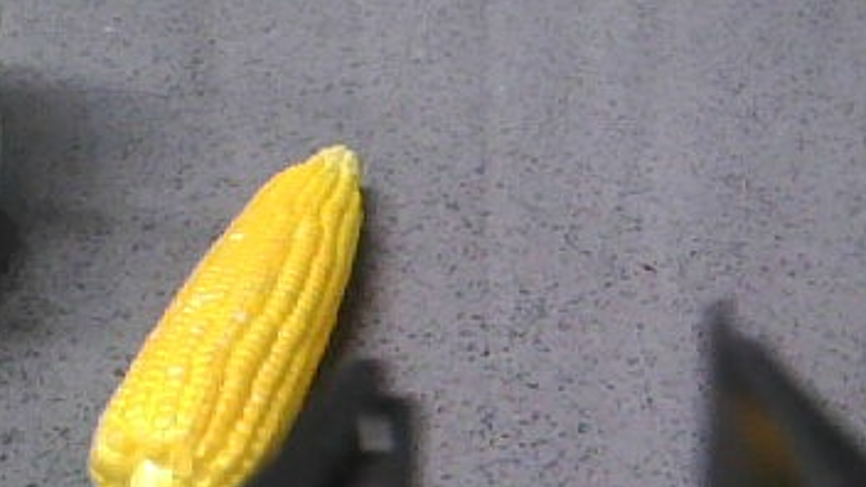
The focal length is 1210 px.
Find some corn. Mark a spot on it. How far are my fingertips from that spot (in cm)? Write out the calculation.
Where the fingertips would meet: at (561, 439), depth ≈ 11.7 cm
Corn: at (207, 399), depth ≈ 34.0 cm
Forward = object depth - fingertip depth = 34.0 - 11.7 = 22.3 cm
Right of the fingertips ≈ -9.3 cm
Down from the fingertips ≈ 5.0 cm
Total distance = sqrt(forward^2 + right^2 + down^2) = sqrt(22.3^2 + (-9.3)^2 + 5.0^2) = 24.7 cm
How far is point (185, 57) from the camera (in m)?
0.595
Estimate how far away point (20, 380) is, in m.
0.408
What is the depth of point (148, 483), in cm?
32.9
